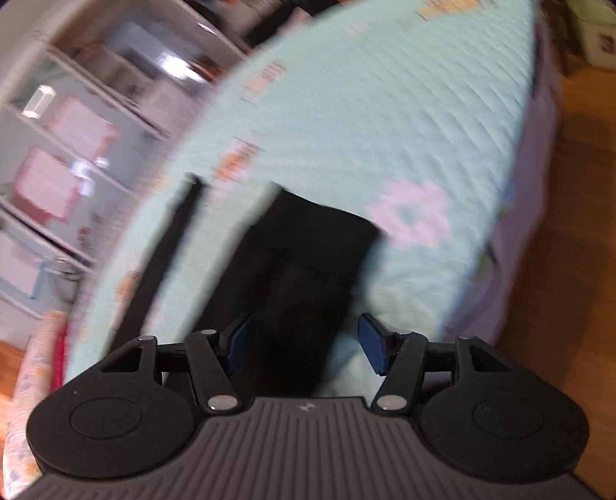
> distance camera pixel (x=218, y=37)
1941 mm
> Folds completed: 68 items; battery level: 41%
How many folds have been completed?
68 items
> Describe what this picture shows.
A black gripper with blue-tipped fingers is over a quilted, flower-patterned bedspread with dark cloth lying on it, beside a wooden floor and some shelving.
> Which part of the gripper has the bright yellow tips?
None; the finger tips are blue
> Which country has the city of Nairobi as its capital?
Kenya
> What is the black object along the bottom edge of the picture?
A robot gripper
